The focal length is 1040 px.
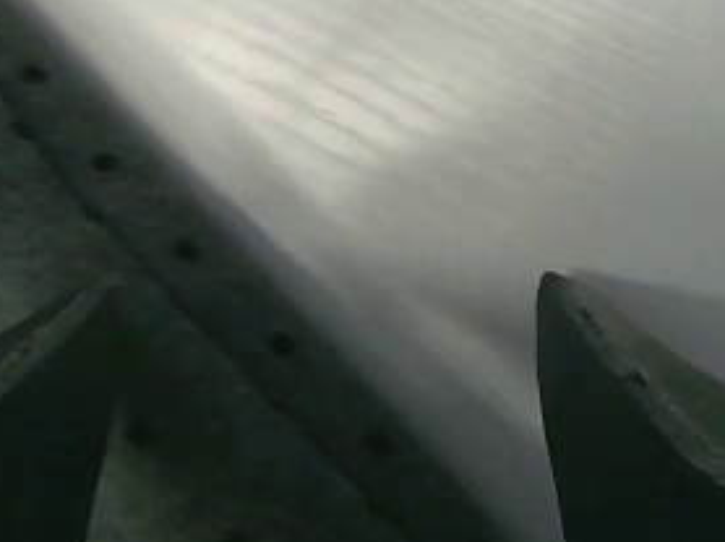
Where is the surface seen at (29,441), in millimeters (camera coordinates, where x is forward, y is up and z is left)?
(110, -18, 35)

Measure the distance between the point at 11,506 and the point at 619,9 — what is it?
3.82 inches

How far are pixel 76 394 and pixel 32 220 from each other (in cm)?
6.0

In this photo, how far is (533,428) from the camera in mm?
162

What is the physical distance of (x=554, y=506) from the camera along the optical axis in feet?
0.543

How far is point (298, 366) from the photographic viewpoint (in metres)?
0.173

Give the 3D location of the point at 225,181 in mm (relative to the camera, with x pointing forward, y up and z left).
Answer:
(181, 16, 24)

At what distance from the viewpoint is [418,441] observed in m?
0.172

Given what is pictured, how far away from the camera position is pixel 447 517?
16.9cm

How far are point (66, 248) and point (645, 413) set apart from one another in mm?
113

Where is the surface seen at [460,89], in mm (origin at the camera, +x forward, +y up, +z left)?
(153, 27, -15)

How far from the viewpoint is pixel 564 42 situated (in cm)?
14.3

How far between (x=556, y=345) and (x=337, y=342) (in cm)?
5.1

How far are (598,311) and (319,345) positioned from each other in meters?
0.060

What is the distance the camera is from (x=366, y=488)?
0.552 ft

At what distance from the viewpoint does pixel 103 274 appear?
0.574 ft

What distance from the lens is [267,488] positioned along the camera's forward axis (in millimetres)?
168

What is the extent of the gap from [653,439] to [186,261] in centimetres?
10.3
